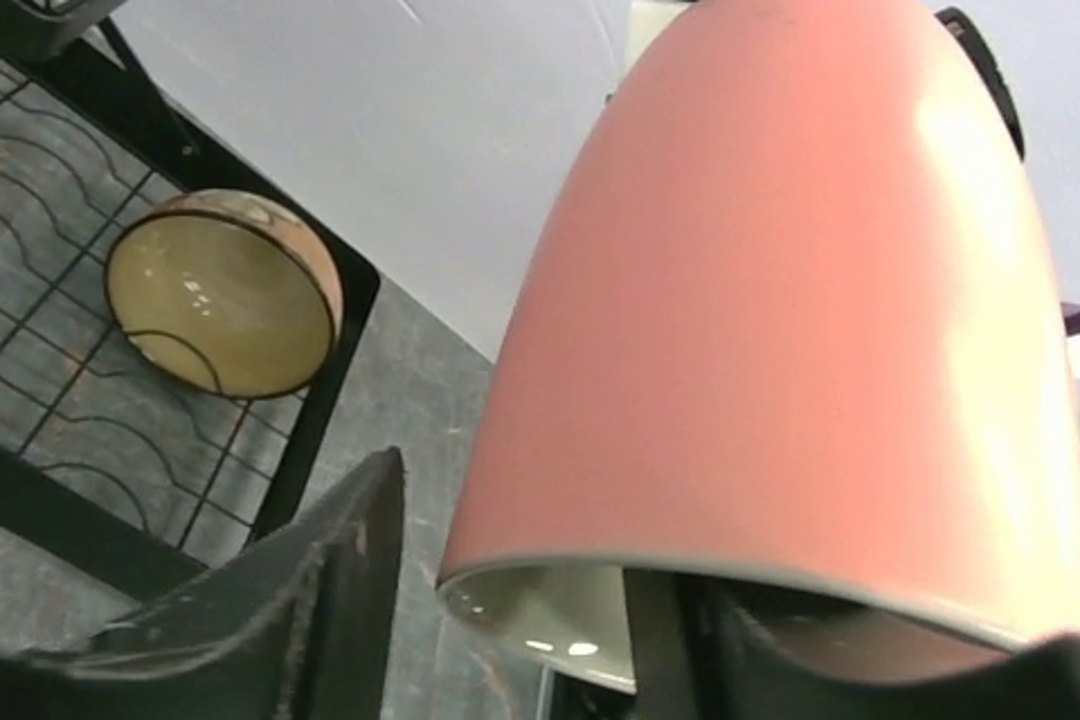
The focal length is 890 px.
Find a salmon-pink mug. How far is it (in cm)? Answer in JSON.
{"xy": [784, 374], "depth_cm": 9.4}
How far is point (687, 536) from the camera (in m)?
0.087
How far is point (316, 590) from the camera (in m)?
0.087
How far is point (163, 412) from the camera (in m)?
0.517
